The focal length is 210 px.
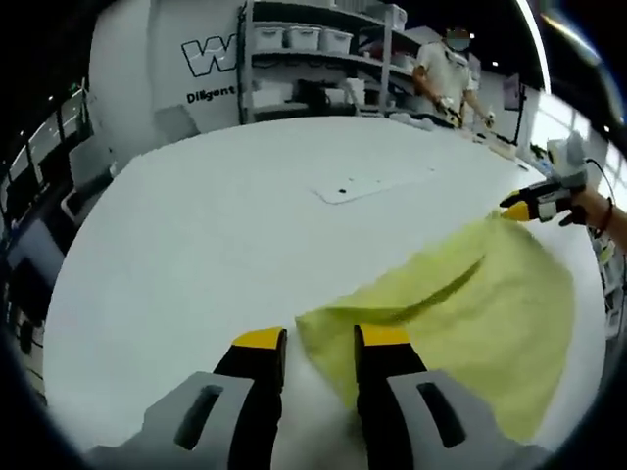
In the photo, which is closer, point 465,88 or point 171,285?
point 171,285

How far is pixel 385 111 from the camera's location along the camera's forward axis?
2087 millimetres

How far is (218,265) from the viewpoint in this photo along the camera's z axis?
17.4 centimetres

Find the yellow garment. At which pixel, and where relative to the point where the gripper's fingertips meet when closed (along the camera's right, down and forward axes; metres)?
[460, 313], offset (0.120, 0.014, 0.007)

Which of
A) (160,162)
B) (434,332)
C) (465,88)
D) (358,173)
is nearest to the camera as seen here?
(434,332)

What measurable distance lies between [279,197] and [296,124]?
1.613 ft

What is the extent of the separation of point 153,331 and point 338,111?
7.176ft

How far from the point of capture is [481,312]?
0.427ft

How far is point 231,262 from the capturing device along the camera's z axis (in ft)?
0.583

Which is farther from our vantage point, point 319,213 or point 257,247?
point 319,213

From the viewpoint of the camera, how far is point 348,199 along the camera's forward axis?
26.4cm

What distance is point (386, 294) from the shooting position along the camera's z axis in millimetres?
144

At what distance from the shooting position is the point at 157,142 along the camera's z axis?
1384 mm

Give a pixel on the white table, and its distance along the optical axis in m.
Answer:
[216,215], 0.232 m

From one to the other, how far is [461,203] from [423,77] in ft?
4.407

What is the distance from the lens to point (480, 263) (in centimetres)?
17.2

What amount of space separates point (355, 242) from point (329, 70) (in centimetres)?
284.5

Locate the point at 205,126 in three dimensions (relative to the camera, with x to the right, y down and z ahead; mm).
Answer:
(-1221, -1171, 1797)

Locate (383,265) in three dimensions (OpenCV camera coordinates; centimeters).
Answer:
(6.0, 2.8, 18.1)
